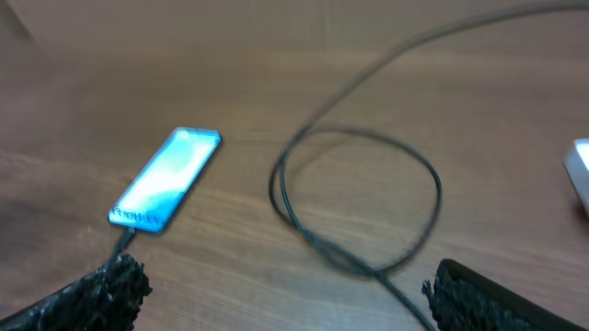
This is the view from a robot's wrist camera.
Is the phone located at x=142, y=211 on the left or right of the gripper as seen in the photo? Left.
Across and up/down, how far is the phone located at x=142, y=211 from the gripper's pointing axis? Shift 16.8 centimeters to the left and 11.5 centimeters down.
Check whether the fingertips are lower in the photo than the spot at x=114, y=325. No.
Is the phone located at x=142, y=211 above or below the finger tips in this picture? The phone located at x=142, y=211 appears above the finger tips in the picture.
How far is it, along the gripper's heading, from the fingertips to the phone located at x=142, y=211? Looks like 20.6 centimeters.
